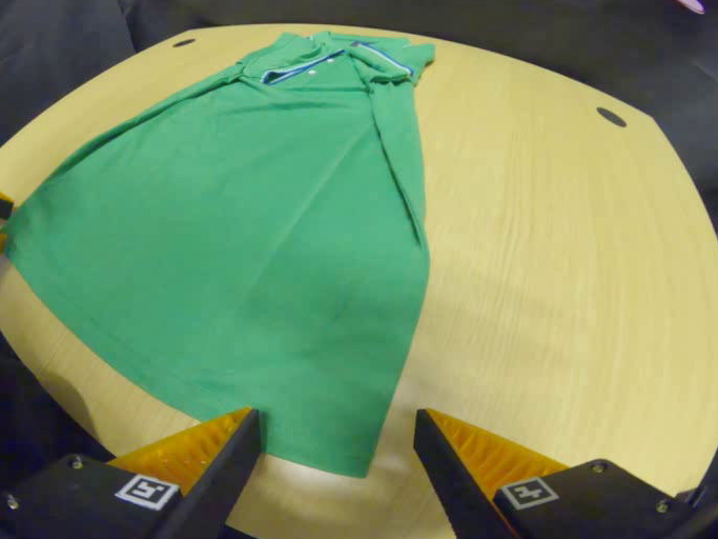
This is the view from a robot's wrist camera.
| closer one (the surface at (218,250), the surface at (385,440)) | surface at (385,440) |
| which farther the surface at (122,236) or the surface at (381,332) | surface at (122,236) |
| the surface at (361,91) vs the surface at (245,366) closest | surface at (245,366) |
